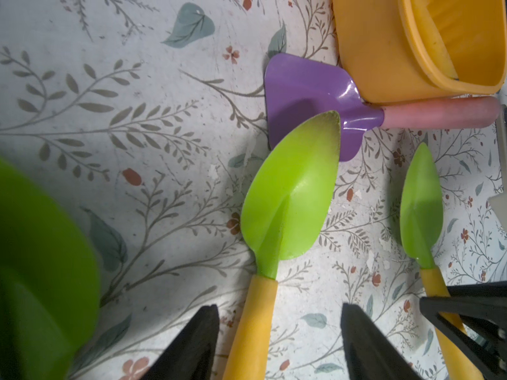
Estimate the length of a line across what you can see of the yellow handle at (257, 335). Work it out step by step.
Actual size: about 1.9 cm
Opposite edges: (237, 330), (269, 339)
Apparent size = sqrt((269 - 237)^2 + (339 - 330)^2) = 33 px
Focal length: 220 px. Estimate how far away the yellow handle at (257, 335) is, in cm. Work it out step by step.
Depth = focal length * actual size / apparent size = 220 * 1.9 / 33 = 12.7 cm
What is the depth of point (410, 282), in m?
0.22
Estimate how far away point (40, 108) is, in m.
0.10
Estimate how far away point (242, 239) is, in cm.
13.8
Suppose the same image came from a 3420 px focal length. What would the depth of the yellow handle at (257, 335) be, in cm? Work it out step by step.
Depth = focal length * actual size / apparent size = 3420 * 1.9 / 33 = 196.9 cm
